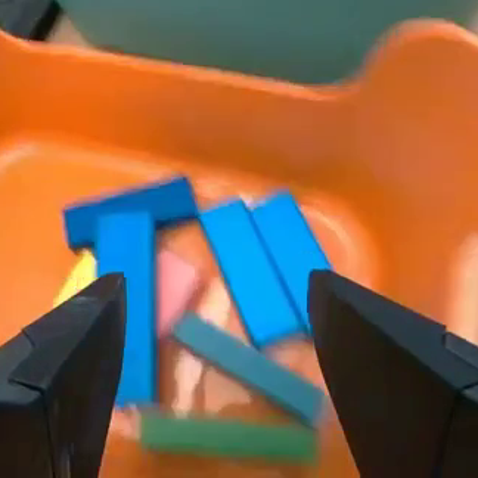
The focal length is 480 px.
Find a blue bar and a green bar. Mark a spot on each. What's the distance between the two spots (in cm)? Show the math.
Blue bar: pixel (127, 227), depth ≈ 24.0 cm
Green bar: pixel (205, 435), depth ≈ 20.2 cm
Difference across the image ≈ 9.5 cm
Depth difference = 24.0 - 20.2 = 3.8 cm
Total distance = sqrt(difference across the image^2 + depth difference^2) = sqrt(9.5^2 + 3.8^2) = 10.2 cm
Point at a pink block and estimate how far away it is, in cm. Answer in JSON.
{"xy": [179, 278], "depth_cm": 23.8}
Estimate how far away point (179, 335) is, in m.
0.228
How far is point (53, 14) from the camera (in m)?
0.337
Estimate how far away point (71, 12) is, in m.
0.297
